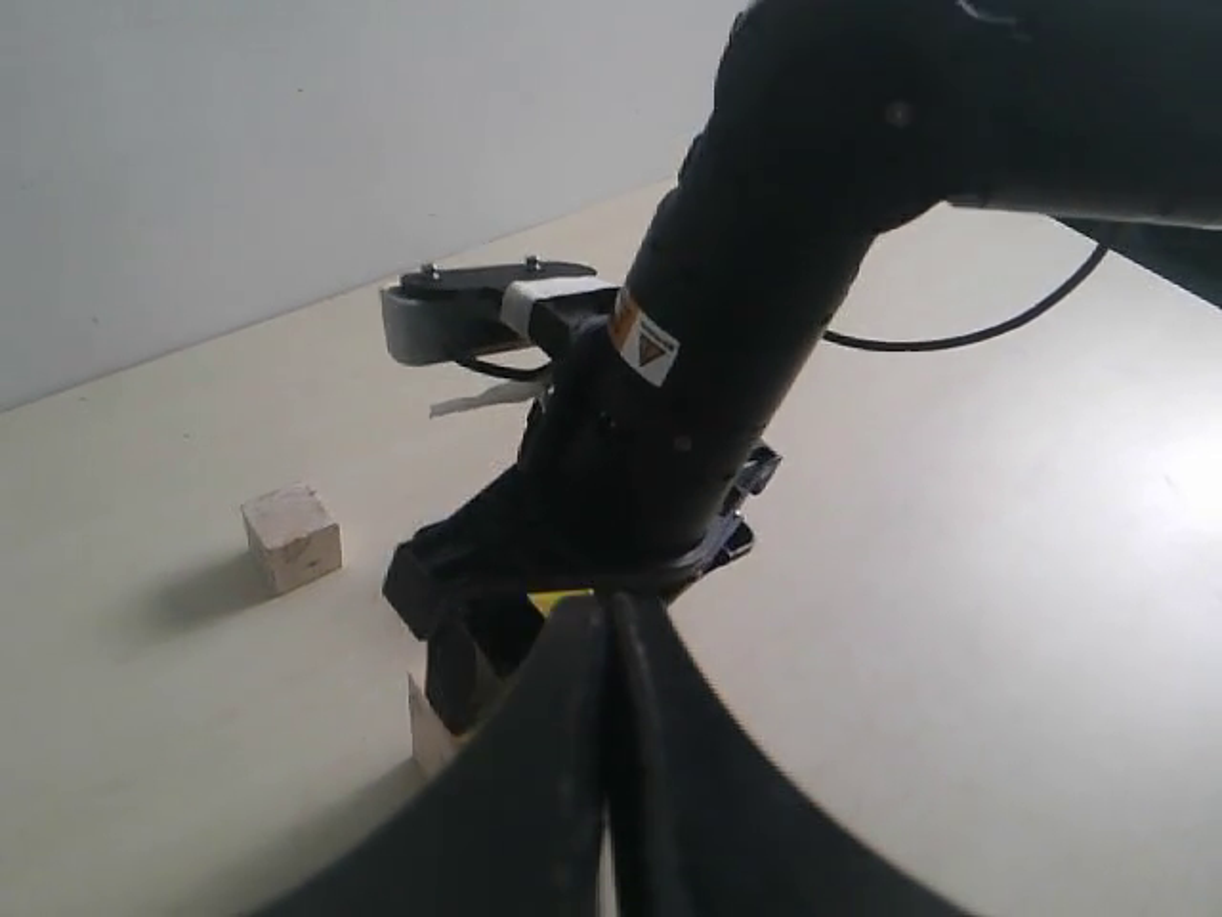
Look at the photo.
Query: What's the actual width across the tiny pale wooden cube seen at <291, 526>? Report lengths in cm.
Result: 4.7
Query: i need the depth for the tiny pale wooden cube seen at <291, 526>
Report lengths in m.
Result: 0.510
